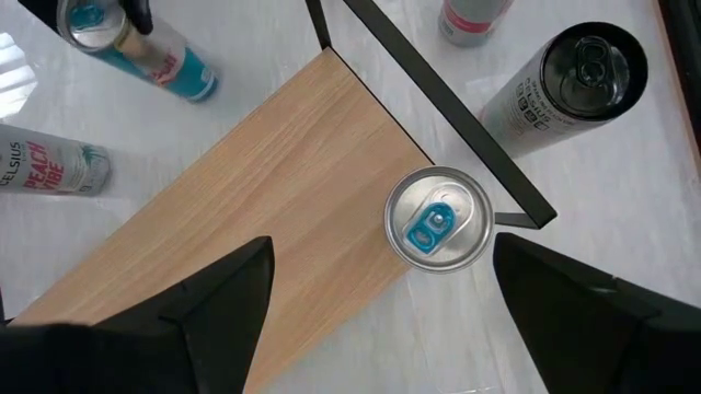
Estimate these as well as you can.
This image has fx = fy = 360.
| straight-line distance the point at (242,238) to the point at (232,323) (centimetres) | 24 |
| far object the point at (409,119) vs the point at (427,220) | point at (409,119) |
| the point at (164,100) or the point at (620,350) in front | point at (620,350) |
| nearest pick (the point at (232,323), the point at (337,361)) | point at (232,323) |
